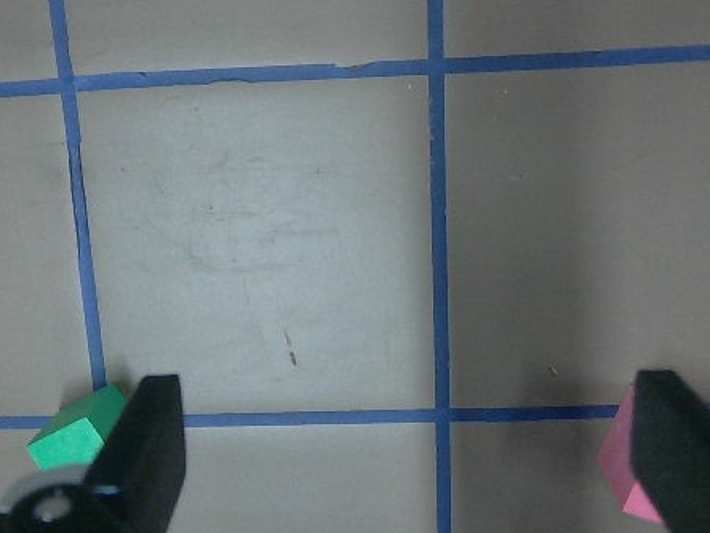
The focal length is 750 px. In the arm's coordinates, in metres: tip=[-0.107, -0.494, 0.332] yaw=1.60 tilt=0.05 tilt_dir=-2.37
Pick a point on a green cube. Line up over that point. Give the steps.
Green cube: pixel (75, 434)
Where the gripper would land: (398, 174)
Offset right in the picture ≈ -0.214 m
Offset up in the picture ≈ -0.166 m
Picture right, in the arm's axes = (cos(yaw), sin(yaw)) = (cos(1.60), sin(1.60)) = (-0.029, 1.000)
Picture up, in the arm's axes = (-sin(yaw), cos(yaw)) = (-1.000, -0.029)
Move = offset right * picture right + offset up * picture up = -0.214 * (-0.029, 1.000) + (-0.166) * (-1.000, -0.029) = (0.172, -0.209) m
Target = tip + move = (-0.107, -0.494) + (0.172, -0.209) = (0.065, -0.703) m
Length of the move = sqrt(0.172^2 + (-0.209)^2) = 0.271 m
Lined up before moving (within 0.02 m)? 0.271 >= 0.02, so no
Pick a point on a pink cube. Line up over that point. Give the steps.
Pink cube: pixel (616, 453)
Where the gripper would land: (398, 174)
Offset right in the picture ≈ 0.144 m
Offset up in the picture ≈ -0.186 m
Picture right, in the arm's axes = (cos(yaw), sin(yaw)) = (cos(1.60), sin(1.60)) = (-0.029, 1.000)
Picture up, in the arm's axes = (-sin(yaw), cos(yaw)) = (-1.000, -0.029)
Move = offset right * picture right + offset up * picture up = 0.144 * (-0.029, 1.000) + (-0.186) * (-1.000, -0.029) = (0.182, 0.149) m
Target = tip + move = (-0.107, -0.494) + (0.182, 0.149) = (0.075, -0.345) m
Length of the move = sqrt(0.182^2 + 0.149^2) = 0.235 m
Lined up before moving (within 0.02 m)? 0.235 >= 0.02, so no
